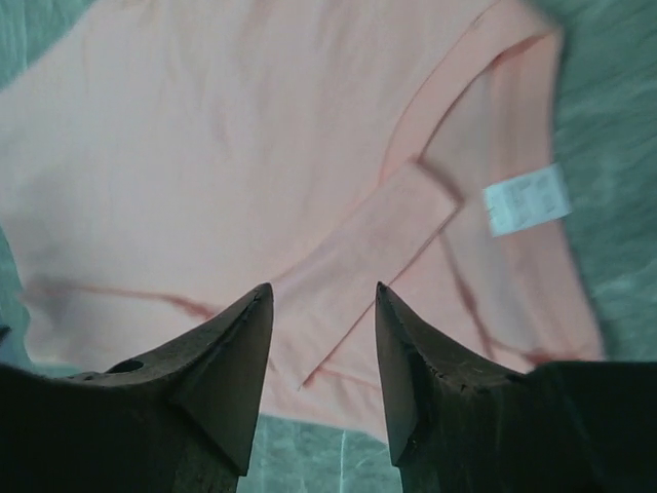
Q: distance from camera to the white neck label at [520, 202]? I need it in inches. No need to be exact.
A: Roughly 8 in from the viewpoint.
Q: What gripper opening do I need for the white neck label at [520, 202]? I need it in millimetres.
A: Approximately 25 mm.
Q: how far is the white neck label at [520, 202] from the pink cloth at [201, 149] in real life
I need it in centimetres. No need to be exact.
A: Estimated: 23 cm.
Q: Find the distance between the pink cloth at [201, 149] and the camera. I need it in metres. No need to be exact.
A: Maybe 0.31 m.
